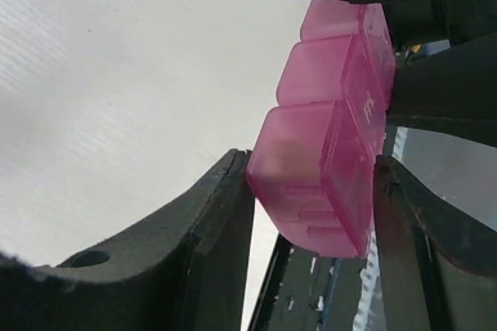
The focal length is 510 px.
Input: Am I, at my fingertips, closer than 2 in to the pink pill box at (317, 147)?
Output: yes
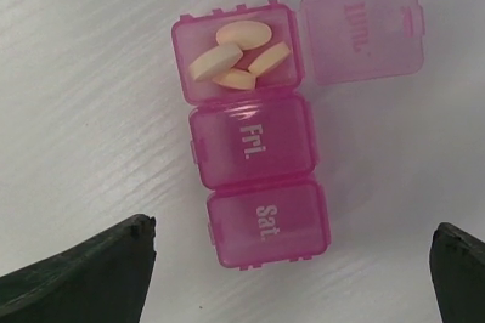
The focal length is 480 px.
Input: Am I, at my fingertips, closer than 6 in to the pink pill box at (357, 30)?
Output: yes
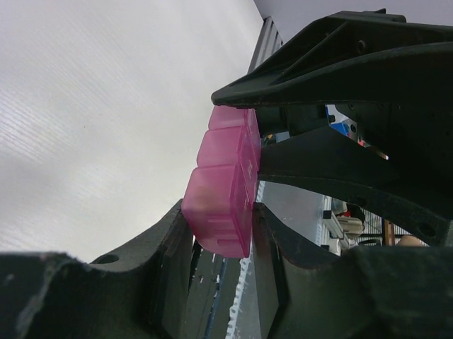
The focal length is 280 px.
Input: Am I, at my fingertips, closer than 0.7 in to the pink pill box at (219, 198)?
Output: no
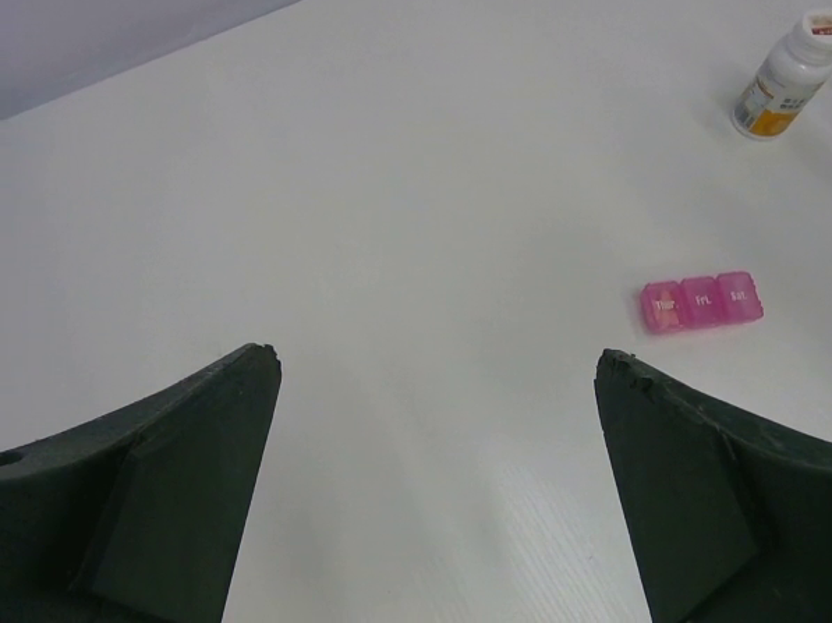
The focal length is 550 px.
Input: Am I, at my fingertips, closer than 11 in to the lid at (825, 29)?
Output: no
